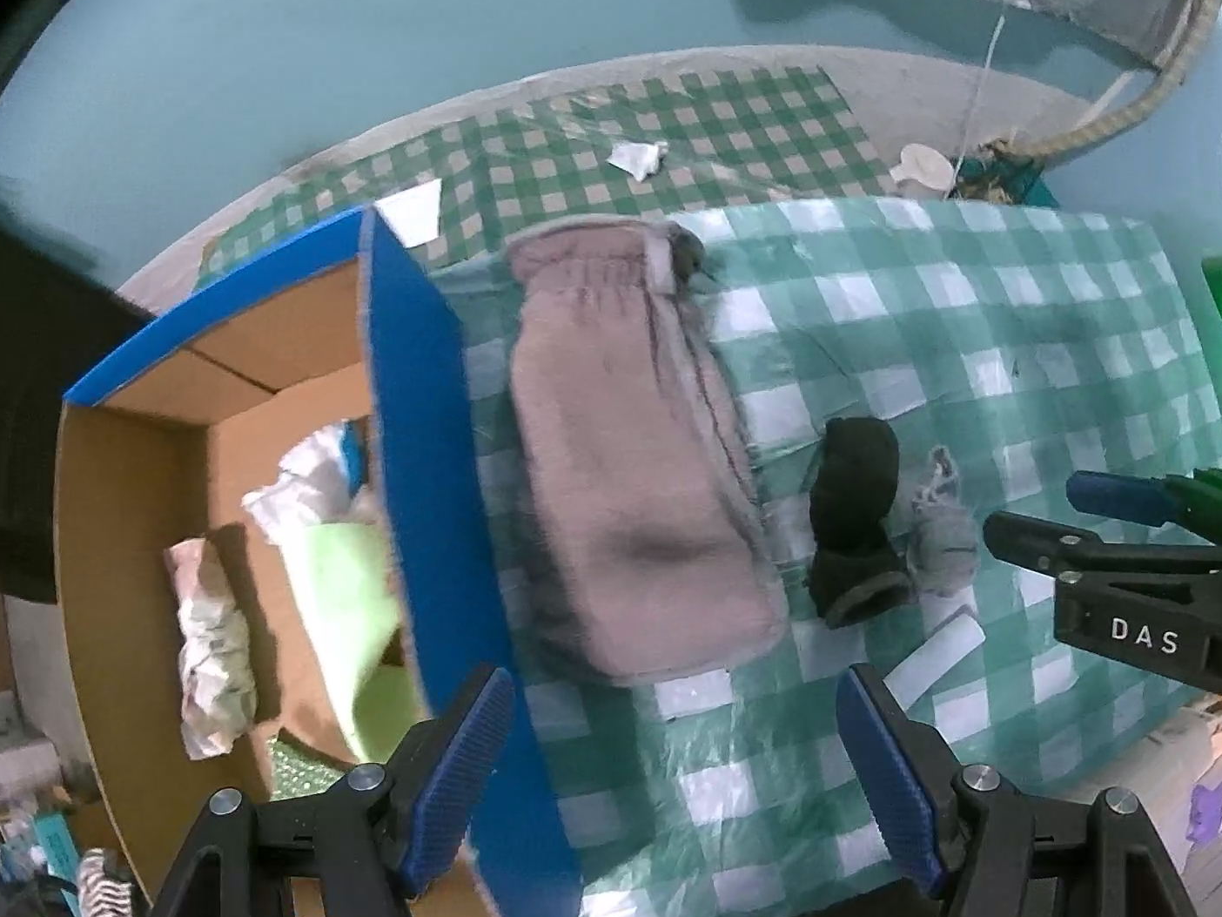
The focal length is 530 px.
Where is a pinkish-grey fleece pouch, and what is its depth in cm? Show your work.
Position in the image: (632, 481)
Opposite edges: (525, 466), (743, 427)
Size in pixels = √((743 − 525)² + (466 − 427)²) = 221 px
Physical size ≈ 9.5 cm
Depth = focal length × physical size / size in pixels = 530 × 9.5 / 221 = 22.8 cm
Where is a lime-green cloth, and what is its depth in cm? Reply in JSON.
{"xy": [353, 601], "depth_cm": 19.5}
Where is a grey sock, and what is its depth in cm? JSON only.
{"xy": [940, 533], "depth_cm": 21.9}
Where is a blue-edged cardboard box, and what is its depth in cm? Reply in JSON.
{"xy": [422, 461], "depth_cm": 17.0}
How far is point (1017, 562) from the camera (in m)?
0.17
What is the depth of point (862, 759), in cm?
9.6
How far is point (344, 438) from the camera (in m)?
0.22
